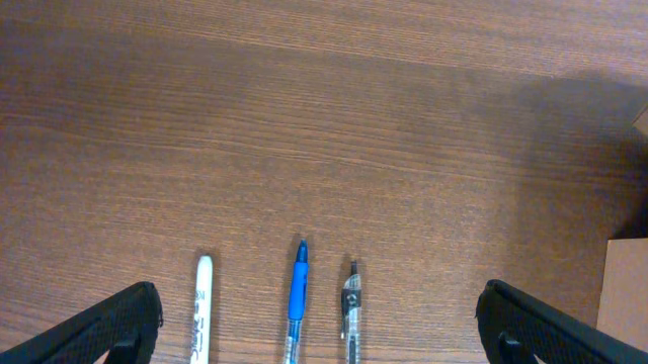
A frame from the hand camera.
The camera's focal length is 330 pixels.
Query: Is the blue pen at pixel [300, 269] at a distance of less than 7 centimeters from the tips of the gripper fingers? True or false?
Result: false
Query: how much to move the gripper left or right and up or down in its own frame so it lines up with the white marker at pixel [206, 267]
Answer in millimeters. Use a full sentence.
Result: Aligning the claw with the white marker at pixel [206, 267] in the gripper's own frame takes 88 millimeters left and 92 millimeters down.
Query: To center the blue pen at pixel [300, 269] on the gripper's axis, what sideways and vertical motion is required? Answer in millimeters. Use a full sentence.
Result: The in-plane displacement from the gripper axis to the blue pen at pixel [300, 269] amounts to 18 millimeters left and 93 millimeters down.
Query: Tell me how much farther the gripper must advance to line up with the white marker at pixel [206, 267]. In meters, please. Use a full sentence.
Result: The remaining forward travel before the fingers are even with the white marker at pixel [206, 267] is 0.120 meters.
